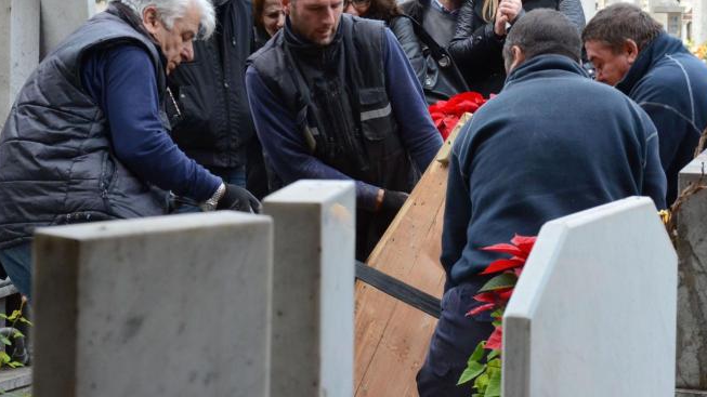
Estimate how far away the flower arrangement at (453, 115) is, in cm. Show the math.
Edges: (443, 139), (487, 97)
Actual size: about 23.9 cm
Size in the image = sqrt((487 - 443)^2 + (139 - 97)^2) = 61 px
Focal length: about 2580 px
Depth = focal length * actual size / size in the image = 2580 * 23.9 / 61 = 1010.9 cm
